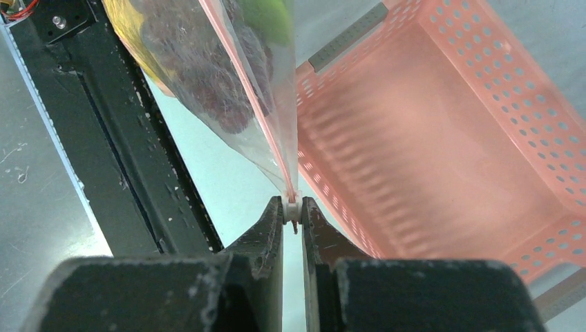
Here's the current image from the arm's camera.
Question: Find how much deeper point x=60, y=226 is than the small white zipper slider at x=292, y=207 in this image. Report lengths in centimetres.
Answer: 25

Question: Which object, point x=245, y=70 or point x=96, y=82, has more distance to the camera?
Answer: point x=96, y=82

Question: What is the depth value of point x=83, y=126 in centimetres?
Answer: 36

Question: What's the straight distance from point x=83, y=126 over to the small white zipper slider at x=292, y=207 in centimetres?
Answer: 36

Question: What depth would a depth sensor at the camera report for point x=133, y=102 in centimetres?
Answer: 36

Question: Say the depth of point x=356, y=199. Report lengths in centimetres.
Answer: 34

